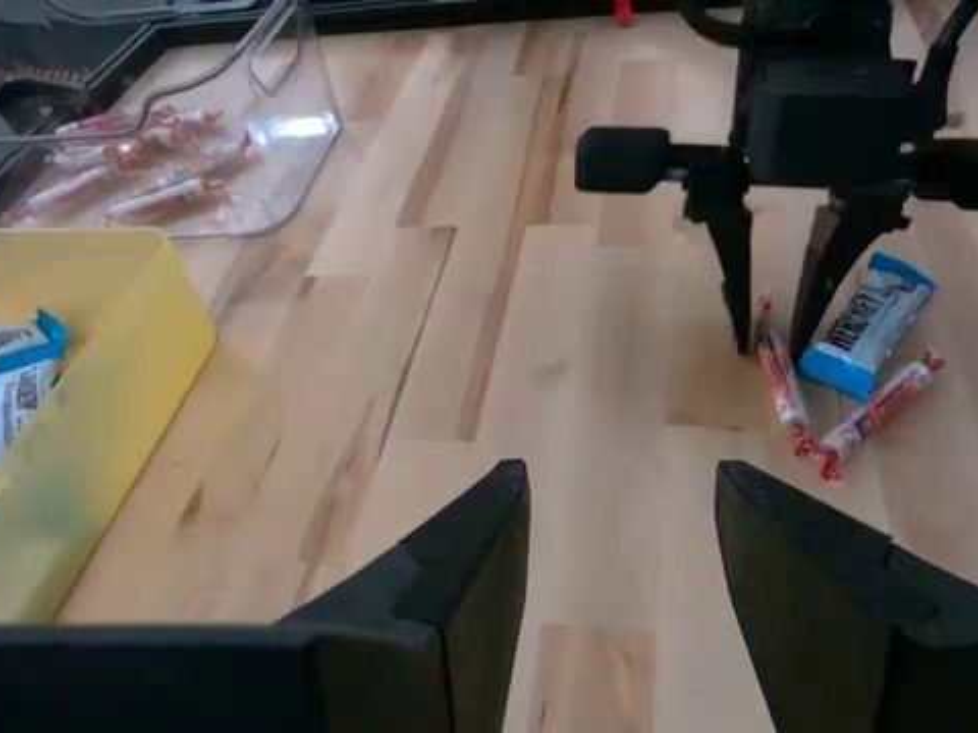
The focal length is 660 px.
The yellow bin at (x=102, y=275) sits 37.4 centimeters from the gripper's fingertips.
